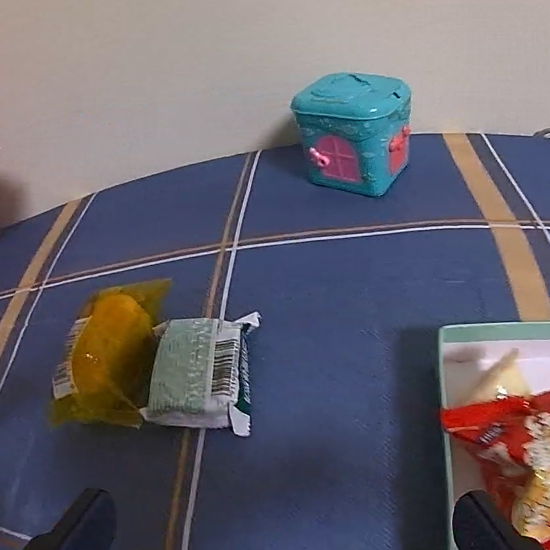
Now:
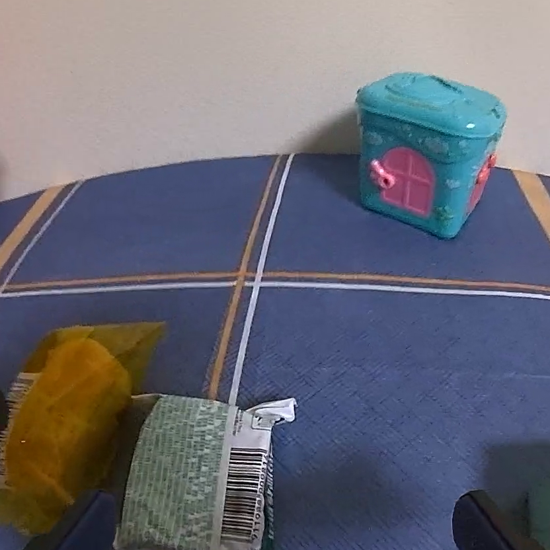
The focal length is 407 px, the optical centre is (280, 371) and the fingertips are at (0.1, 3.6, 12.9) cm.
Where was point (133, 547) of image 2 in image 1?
[157, 413]
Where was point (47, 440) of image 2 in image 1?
[98, 353]
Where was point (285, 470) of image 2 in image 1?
[254, 358]
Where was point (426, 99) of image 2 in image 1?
[339, 96]
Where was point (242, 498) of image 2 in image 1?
[223, 369]
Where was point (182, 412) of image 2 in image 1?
[184, 326]
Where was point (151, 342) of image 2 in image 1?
[162, 292]
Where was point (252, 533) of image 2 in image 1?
[231, 390]
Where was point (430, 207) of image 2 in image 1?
[358, 175]
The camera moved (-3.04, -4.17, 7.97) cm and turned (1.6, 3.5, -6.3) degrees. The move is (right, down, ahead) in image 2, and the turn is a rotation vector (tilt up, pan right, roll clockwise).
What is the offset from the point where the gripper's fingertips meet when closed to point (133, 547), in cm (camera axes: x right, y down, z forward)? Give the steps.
Match in image 1: (157, 413)
Lens distortion: too large to triangulate
Estimated depth ≈ 12.7 cm
Right of the camera ≈ -5.1 cm
Down from the camera ≈ 6.2 cm
Offset = (right, down, depth) - fingertips = (-5.1, 6.2, 12.7) - (0.1, 3.6, 12.9) = (-5.2, 2.6, -0.2) cm
Would the fingertips close on that exact spot? no
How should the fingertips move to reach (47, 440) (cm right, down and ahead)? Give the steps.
Match in image 1: (98, 353)
Lens distortion: too large to triangulate
Estimated depth ≈ 13.2 cm
Right of the camera ≈ -8.7 cm
Down from the camera ≈ 2.6 cm
Offset = (right, down, depth) - fingertips = (-8.7, 2.6, 13.2) - (0.1, 3.6, 12.9) = (-8.8, -1.0, 0.3) cm
Would the fingertips close on that exact spot? no
